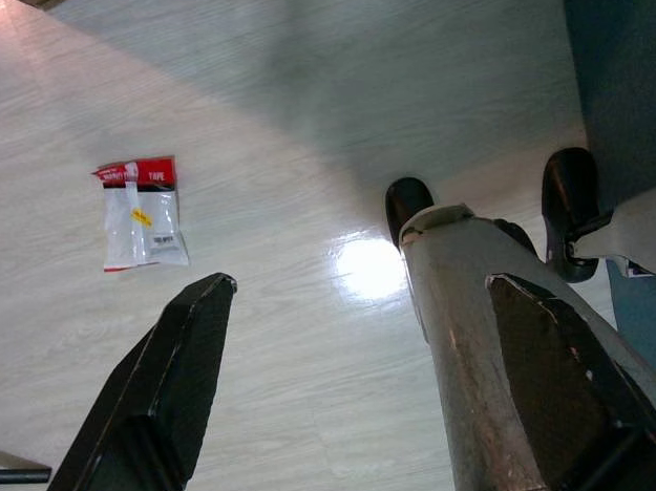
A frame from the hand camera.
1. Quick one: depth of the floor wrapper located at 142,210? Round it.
About 64 centimetres.
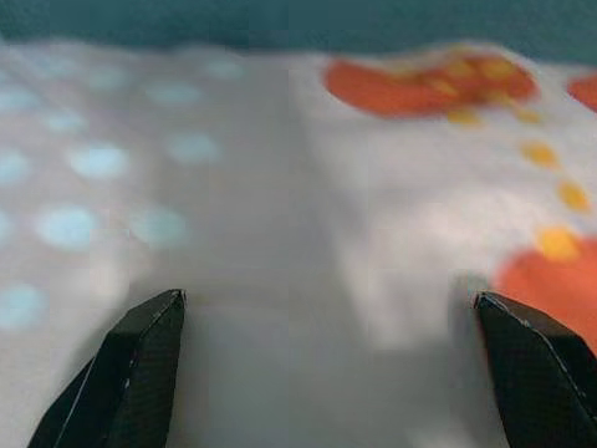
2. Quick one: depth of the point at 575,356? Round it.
About 8 centimetres.
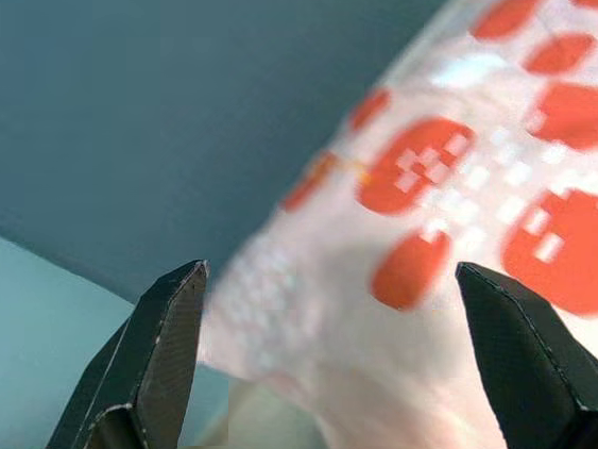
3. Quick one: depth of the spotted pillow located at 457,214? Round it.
About 25 centimetres.
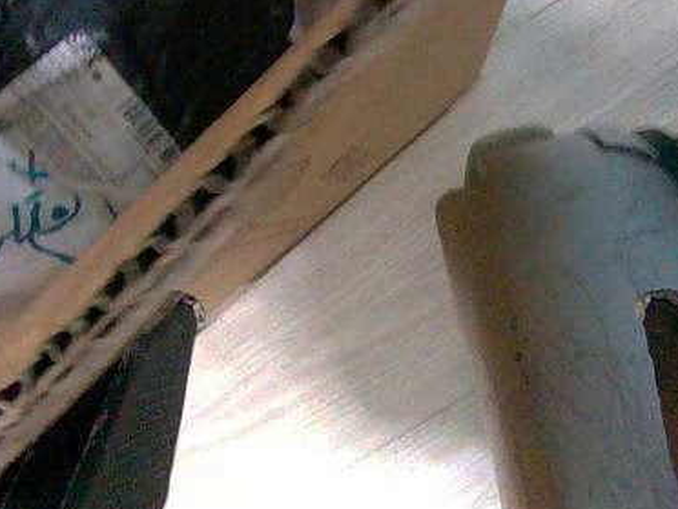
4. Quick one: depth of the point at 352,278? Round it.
About 46 centimetres.
